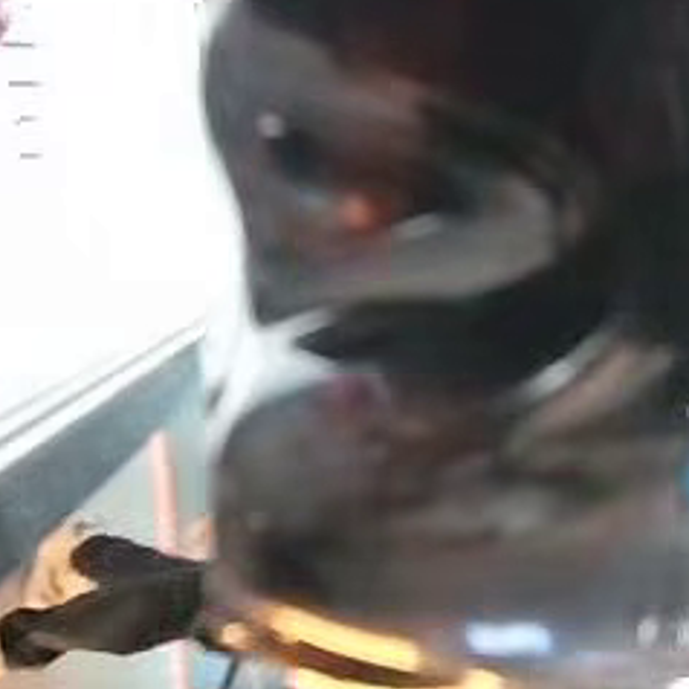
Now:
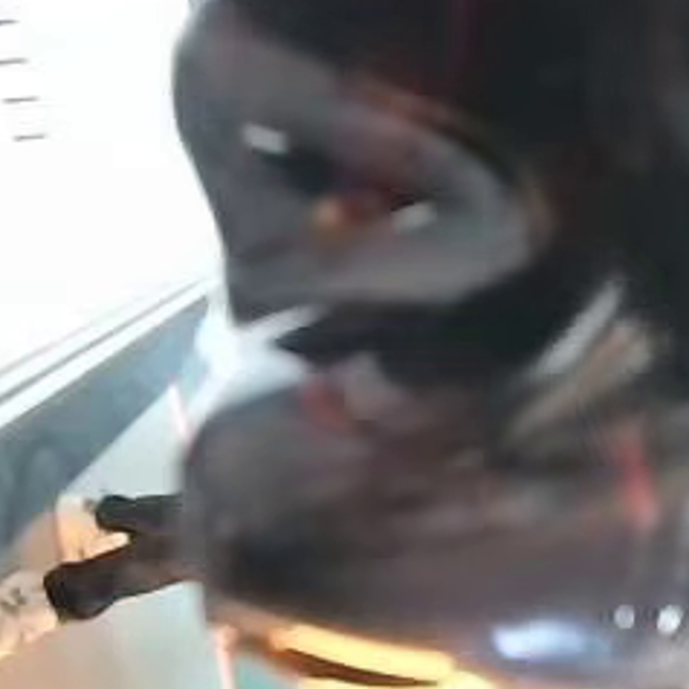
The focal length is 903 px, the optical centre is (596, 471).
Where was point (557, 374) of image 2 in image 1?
moved
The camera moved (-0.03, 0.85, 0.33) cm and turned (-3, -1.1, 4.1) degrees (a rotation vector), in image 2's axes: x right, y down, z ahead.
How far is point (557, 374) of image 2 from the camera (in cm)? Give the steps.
Same point in image 1: it moved, so can't triangulate
Depth ≈ 11.5 cm
